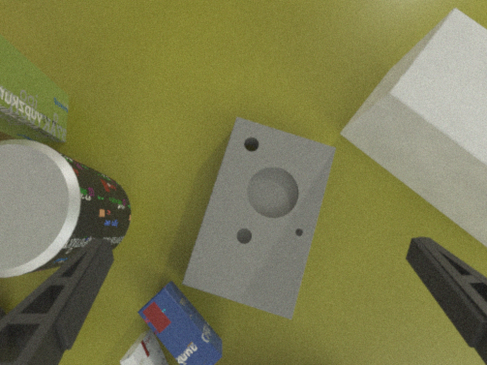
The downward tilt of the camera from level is 80 deg.
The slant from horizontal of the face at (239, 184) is 0 deg.
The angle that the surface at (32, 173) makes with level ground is 0 deg.
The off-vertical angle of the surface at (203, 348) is 90 deg.
